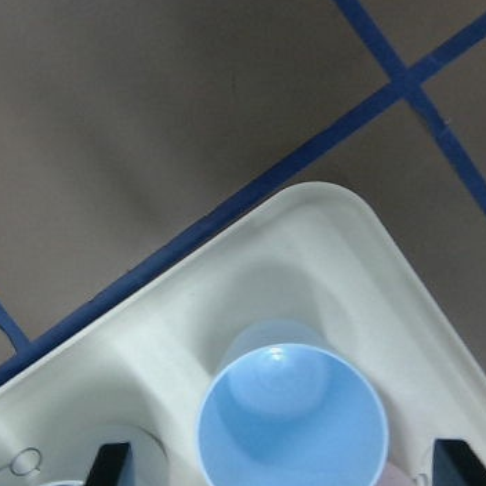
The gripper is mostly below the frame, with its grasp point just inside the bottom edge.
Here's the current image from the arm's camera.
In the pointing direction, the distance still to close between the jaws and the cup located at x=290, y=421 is 17 cm.
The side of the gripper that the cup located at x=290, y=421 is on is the right.
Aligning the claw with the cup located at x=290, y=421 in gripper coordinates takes 2 cm to the right and 6 cm down.
